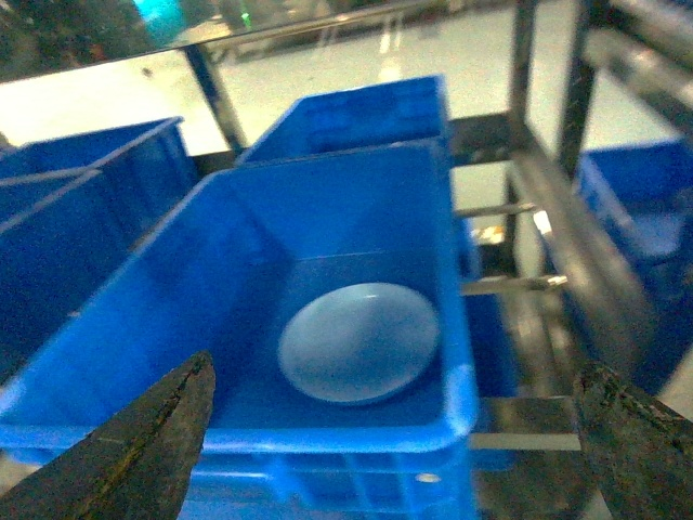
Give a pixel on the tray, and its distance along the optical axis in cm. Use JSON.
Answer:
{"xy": [360, 341], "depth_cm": 52.7}

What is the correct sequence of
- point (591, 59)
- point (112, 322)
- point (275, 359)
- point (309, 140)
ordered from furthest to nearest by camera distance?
1. point (309, 140)
2. point (591, 59)
3. point (275, 359)
4. point (112, 322)

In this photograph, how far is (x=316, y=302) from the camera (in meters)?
0.575

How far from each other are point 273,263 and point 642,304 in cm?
50.1

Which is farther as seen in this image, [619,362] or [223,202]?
[223,202]

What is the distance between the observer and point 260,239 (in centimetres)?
67.4

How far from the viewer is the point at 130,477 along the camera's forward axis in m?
0.068

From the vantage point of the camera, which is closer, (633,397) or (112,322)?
(633,397)

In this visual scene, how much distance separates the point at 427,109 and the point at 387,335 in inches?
25.11

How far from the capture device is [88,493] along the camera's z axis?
0.060 metres

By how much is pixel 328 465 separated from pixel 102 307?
274 mm

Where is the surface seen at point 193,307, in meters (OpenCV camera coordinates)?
(-0.196, 0.046, 0.527)

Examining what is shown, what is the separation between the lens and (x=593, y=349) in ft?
1.687

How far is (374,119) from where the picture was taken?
999 mm

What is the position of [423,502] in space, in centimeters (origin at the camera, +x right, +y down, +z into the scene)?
(4.2, 14.2, 26.3)

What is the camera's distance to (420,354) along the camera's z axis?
477 mm

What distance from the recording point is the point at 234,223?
2.104 feet

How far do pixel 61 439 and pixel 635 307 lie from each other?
0.561 m
